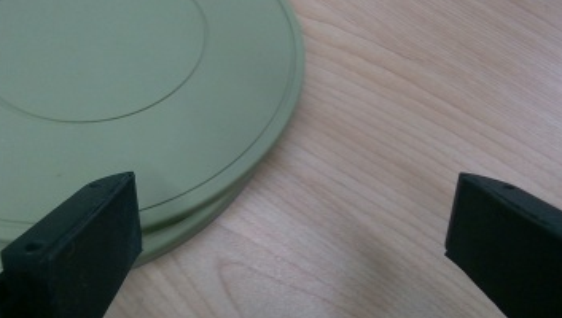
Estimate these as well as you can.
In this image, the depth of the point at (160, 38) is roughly thirteen centimetres.
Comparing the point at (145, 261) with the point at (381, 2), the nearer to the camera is the point at (145, 261).
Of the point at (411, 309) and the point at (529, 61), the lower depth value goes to the point at (411, 309).
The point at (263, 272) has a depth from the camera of eleven centimetres.
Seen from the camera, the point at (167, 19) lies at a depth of fourteen centimetres.
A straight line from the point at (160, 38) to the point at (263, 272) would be nine centimetres long.
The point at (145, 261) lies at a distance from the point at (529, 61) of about twenty-one centimetres.
